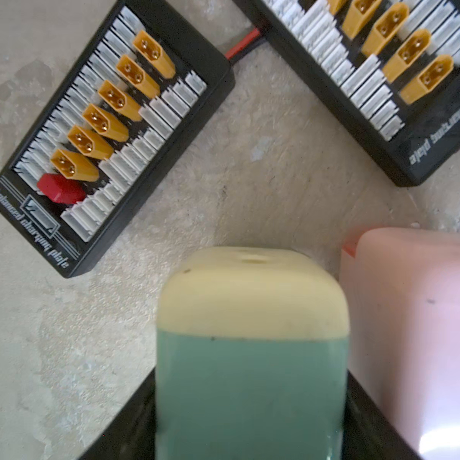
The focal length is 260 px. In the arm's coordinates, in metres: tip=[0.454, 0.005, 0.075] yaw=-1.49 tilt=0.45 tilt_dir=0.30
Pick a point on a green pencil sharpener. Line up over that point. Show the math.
Green pencil sharpener: pixel (250, 358)
Spot straight below the gripper: (251, 371)
Gap right in the image ≈ 0.003 m
Gap up in the image ≈ 0.022 m
Image right, in the arm's axes = (cos(yaw), sin(yaw)) = (cos(-1.49), sin(-1.49)) = (0.081, -0.997)
Image up, in the arm's axes = (-sin(yaw), cos(yaw)) = (0.997, 0.081)
Move = gap right × image right + gap up × image up = 0.003 × (0.081, -0.997) + 0.022 × (0.997, 0.081) = (0.022, -0.001) m
Target = tip + move = (0.454, 0.005) + (0.022, -0.001) = (0.476, 0.004) m
Length of the move = √(0.022² + (-0.001)²) = 0.022 m
Lined up already (within 0.02 m)? 0.022 ≥ 0.02, so no
